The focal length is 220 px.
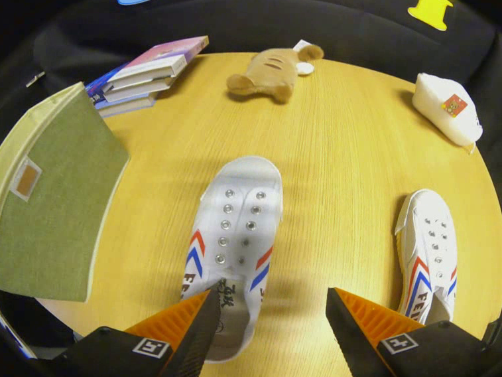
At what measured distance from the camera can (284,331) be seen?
171 millimetres

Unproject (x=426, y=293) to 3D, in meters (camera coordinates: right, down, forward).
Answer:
(0.171, 0.115, 0.138)

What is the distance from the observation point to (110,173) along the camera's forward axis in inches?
10.71

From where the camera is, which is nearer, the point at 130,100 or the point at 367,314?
the point at 367,314

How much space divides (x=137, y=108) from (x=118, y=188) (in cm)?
21.9

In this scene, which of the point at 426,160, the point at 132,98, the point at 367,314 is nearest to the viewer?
the point at 367,314

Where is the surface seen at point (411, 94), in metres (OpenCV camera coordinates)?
(0.417, -0.310, 0.417)

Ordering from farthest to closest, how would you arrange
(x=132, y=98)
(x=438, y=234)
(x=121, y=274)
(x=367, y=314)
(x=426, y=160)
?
(x=132, y=98) > (x=426, y=160) > (x=121, y=274) > (x=438, y=234) > (x=367, y=314)

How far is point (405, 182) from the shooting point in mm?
259

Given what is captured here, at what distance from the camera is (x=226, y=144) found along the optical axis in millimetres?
317

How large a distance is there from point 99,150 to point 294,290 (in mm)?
312

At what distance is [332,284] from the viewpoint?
19.5 cm

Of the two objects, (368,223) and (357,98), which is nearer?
(368,223)

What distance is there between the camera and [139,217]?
10.24 inches

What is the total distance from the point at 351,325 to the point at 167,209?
0.805 ft

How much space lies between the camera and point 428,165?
10.87 inches

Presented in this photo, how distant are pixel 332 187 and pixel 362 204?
4.6 cm

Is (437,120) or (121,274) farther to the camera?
(437,120)

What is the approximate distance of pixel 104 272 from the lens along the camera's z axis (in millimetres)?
219

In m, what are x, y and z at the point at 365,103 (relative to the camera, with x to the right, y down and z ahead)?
(0.228, -0.208, 0.373)

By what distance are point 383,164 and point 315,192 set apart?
5.13 inches

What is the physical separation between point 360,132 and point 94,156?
0.40 meters

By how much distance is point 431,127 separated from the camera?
13.19 inches
